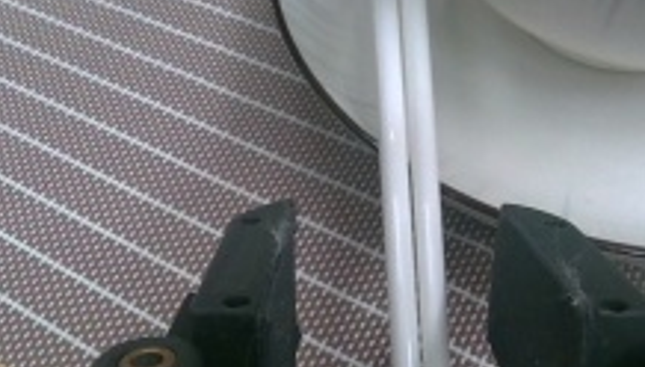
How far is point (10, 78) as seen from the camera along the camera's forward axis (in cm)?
19.0

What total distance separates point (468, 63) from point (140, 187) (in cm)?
8.9

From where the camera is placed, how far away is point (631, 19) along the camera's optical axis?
0.385ft

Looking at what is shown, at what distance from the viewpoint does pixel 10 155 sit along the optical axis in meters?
0.17

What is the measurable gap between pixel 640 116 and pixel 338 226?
0.254 feet

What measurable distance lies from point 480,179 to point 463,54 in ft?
0.13

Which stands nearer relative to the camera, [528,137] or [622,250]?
[622,250]

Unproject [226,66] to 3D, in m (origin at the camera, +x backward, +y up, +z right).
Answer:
(-0.185, 0.033, -0.027)

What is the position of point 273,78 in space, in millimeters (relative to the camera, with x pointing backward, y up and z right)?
(-181, 29, -13)

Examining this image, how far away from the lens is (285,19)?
0.487ft

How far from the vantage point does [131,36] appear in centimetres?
19.5

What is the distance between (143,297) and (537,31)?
0.344ft

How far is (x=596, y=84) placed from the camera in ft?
0.53

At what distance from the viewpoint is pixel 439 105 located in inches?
6.30

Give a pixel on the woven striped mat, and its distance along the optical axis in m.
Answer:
(10, 131), 0.178 m

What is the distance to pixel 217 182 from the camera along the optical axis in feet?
0.54

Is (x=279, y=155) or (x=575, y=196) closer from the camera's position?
(x=575, y=196)

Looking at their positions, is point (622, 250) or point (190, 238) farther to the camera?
point (190, 238)
